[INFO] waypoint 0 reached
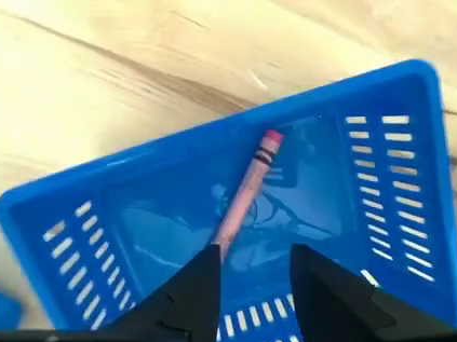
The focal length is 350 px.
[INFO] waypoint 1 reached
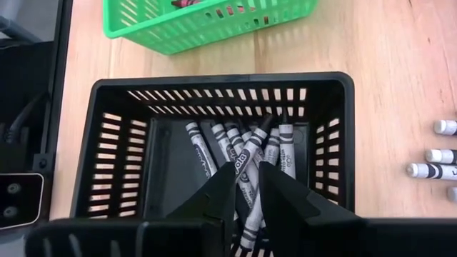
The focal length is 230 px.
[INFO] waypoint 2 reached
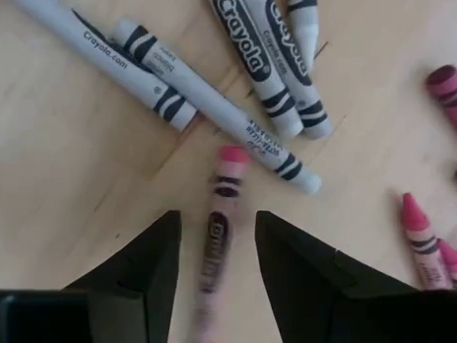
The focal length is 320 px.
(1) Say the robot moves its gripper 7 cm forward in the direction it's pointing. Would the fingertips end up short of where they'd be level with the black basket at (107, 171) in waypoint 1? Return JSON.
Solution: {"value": false}
